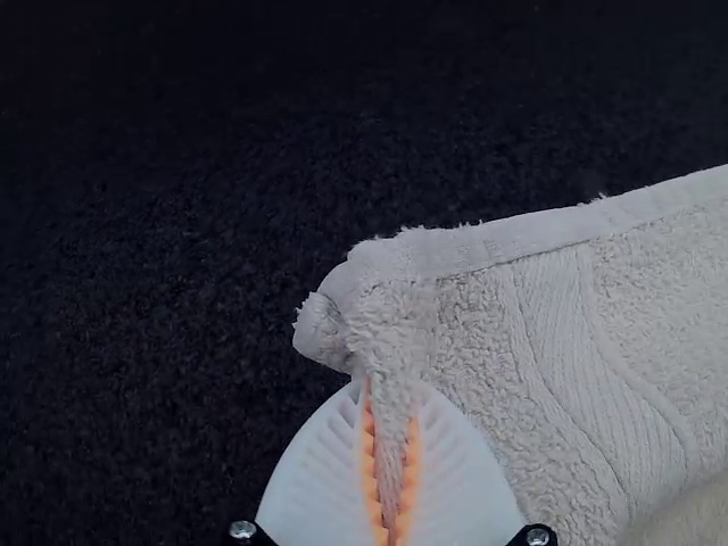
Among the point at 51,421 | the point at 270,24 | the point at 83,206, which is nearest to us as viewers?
the point at 51,421

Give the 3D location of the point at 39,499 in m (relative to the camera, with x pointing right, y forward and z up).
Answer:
(-0.110, 0.150, -0.066)

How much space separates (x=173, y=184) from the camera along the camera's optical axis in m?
0.203

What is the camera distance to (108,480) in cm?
15.8

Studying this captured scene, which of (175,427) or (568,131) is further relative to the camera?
(568,131)

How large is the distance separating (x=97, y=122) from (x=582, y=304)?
0.616 feet

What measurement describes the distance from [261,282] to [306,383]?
1.40 inches

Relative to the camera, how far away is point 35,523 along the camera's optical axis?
14.7cm

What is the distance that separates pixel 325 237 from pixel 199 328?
50mm

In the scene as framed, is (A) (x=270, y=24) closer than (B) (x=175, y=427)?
No

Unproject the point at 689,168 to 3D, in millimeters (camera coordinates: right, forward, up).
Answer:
(125, 237, 49)

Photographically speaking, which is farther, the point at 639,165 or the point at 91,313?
the point at 639,165

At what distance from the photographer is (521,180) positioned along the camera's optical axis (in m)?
0.220

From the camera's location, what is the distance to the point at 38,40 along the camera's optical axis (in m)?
0.230

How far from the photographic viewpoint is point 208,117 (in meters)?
0.217

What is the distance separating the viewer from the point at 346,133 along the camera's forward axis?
0.721 ft

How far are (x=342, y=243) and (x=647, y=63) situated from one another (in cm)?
18.0

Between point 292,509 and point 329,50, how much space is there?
0.204 metres

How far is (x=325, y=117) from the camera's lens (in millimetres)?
222

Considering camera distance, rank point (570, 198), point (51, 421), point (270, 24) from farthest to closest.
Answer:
point (270, 24), point (570, 198), point (51, 421)

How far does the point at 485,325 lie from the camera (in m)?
0.133

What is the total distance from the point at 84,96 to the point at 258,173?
0.090 m

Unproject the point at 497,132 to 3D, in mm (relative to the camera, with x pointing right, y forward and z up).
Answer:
(38, 229, 57)
